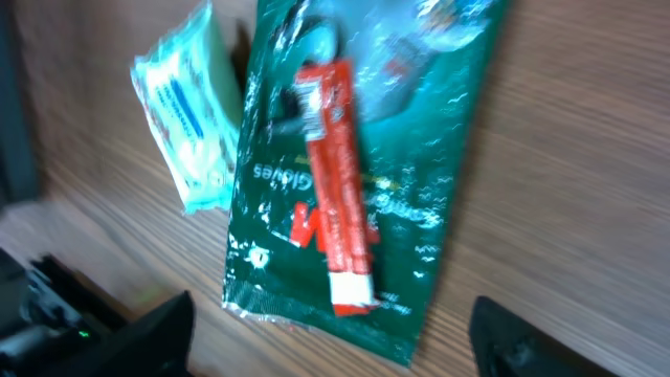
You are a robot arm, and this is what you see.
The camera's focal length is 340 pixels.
Could you work out the distance between the red stick packet at (325, 88) and the small teal packet at (186, 89)?
Answer: Roughly 9.2cm.
Do you think the red stick packet at (325, 88) or the small teal packet at (186, 89) is bigger in real life?
Answer: It'd be the red stick packet.
In this picture, how far from the camera is the red stick packet at (325, 88)?
Answer: About 18.6cm.
What's the red stick packet at (325, 88)'s width?
Answer: roughly 2.7cm
